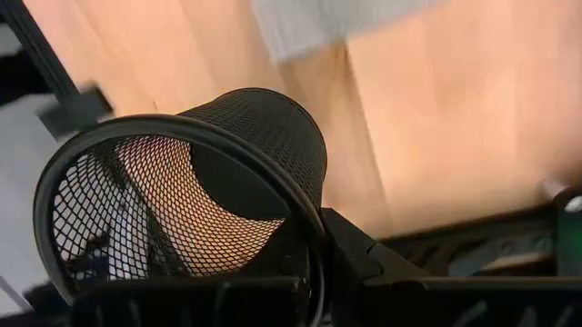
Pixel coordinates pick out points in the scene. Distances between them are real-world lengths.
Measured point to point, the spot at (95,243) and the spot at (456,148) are 212 mm apart.
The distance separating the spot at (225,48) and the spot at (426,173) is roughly 160 mm.
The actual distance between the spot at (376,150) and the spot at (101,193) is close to 162 mm.
